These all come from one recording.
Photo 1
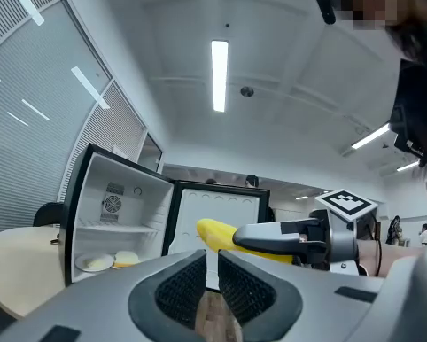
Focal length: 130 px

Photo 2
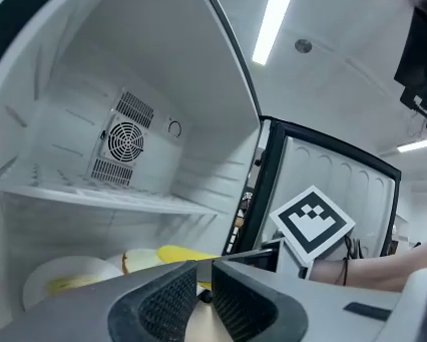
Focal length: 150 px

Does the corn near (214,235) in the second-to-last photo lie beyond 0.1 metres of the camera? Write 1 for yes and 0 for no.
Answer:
1
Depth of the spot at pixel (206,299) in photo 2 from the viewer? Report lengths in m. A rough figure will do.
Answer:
0.3 metres
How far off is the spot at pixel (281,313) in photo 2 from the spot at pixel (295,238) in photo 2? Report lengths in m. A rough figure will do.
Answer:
0.1 metres
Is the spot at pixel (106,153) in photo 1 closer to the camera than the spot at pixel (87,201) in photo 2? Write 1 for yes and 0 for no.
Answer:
0
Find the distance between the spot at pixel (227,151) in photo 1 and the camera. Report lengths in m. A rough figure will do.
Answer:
3.3 metres
